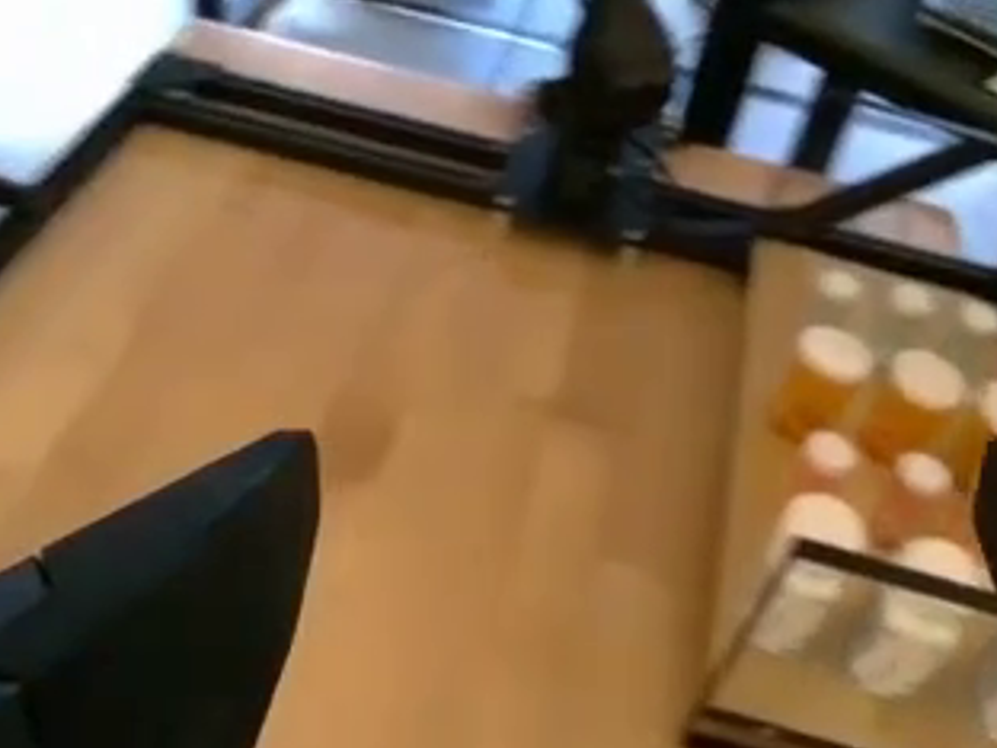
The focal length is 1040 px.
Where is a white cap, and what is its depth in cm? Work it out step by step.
Location: (835, 350)
Edges: (799, 335), (870, 371)
Size in the image = sqrt((870 - 799)^2 + (371 - 335)^2) = 80 px
True size ≈ 4.8 cm
Distance = focal length * true size / size in the image = 1040 * 4.8 / 80 = 62.4 cm
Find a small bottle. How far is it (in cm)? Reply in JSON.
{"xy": [797, 621], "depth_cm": 51.6}
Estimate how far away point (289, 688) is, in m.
0.53
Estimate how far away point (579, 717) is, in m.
0.55
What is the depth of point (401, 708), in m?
0.53
